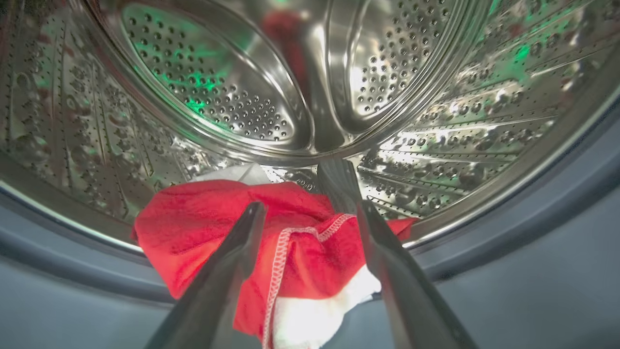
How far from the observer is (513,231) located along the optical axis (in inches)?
5.42
